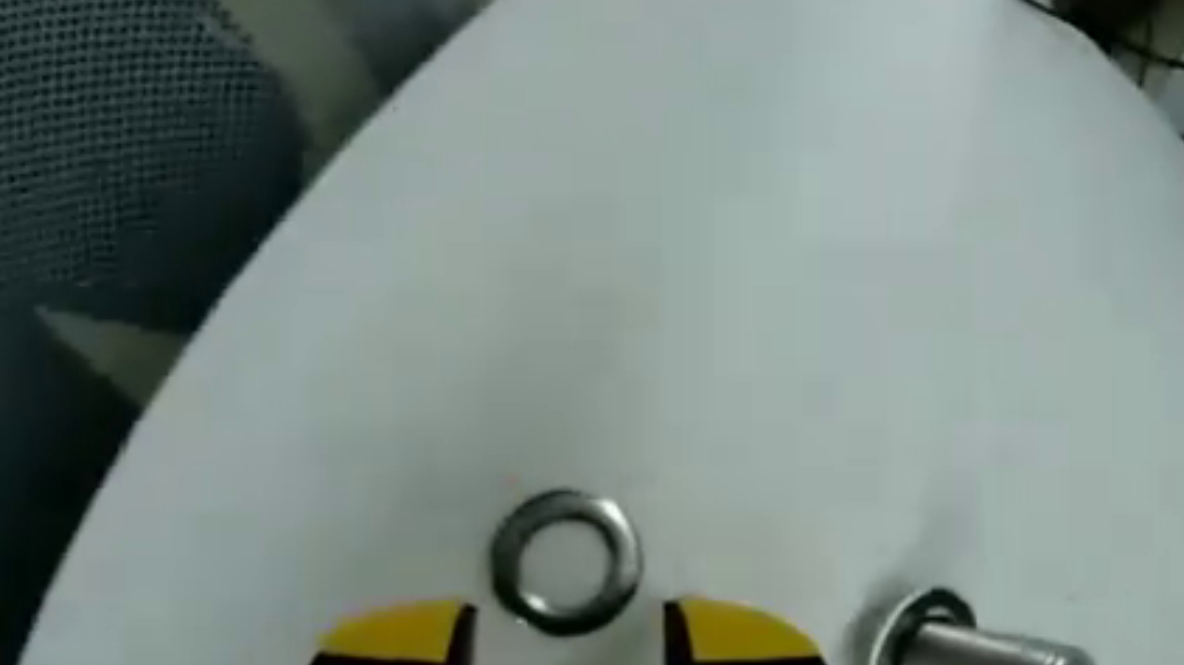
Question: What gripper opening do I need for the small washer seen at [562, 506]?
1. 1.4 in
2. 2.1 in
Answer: 1

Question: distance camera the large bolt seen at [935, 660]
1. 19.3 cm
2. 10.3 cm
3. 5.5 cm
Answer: 2

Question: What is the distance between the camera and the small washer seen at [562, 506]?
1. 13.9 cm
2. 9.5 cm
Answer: 1

